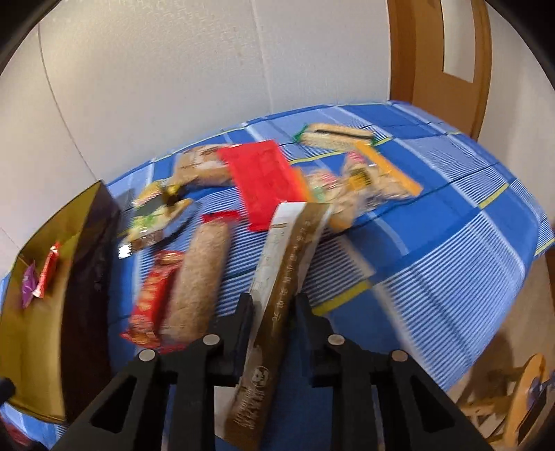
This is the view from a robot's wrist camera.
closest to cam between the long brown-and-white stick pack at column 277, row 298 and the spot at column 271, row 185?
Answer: the long brown-and-white stick pack at column 277, row 298
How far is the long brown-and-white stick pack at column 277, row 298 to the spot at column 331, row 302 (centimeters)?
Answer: 3.7 centimeters
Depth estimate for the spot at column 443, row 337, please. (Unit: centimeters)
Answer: 9.6 centimeters
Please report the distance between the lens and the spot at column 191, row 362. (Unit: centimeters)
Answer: 6.4 centimeters
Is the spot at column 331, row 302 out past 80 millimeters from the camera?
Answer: yes
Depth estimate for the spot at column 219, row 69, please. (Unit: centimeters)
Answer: 28.2 centimeters
